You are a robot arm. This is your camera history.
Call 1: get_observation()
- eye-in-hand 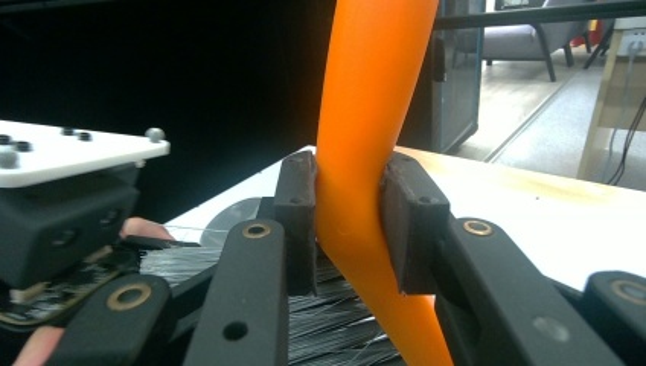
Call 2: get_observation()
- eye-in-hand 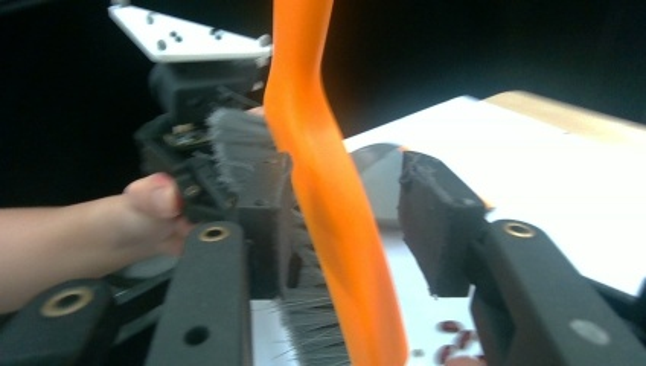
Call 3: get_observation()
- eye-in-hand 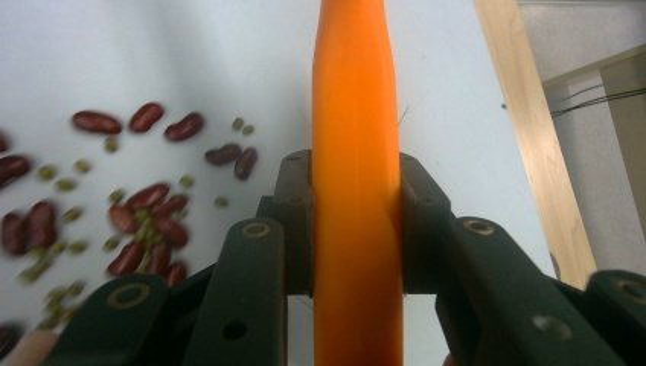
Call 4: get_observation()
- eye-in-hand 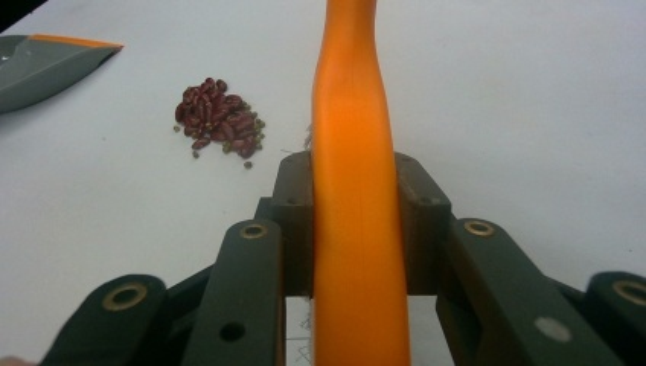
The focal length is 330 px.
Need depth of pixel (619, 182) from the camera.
0.17 m
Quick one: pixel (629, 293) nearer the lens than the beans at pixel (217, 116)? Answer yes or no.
Yes
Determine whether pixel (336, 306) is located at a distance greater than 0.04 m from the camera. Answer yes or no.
Yes
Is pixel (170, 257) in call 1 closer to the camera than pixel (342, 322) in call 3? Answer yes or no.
No
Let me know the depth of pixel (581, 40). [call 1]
3.21 m
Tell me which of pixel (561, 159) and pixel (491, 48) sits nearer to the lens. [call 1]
Pixel (561, 159)
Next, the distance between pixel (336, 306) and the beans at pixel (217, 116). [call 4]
0.23 m
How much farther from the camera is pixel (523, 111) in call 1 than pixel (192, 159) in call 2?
2.15 m
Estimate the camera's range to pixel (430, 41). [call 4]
0.27 m
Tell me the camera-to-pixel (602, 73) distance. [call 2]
1.11 m
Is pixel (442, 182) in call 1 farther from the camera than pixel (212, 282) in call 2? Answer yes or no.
Yes
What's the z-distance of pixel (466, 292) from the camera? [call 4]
0.06 m
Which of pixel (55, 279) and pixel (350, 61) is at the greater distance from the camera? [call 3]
Pixel (55, 279)
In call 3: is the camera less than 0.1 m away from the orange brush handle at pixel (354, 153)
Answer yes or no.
Yes
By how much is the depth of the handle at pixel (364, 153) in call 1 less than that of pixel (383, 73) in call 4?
0.17 m
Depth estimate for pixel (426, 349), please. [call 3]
0.19 m
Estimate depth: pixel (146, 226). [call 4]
0.22 m
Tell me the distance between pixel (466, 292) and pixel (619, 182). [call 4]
0.17 m
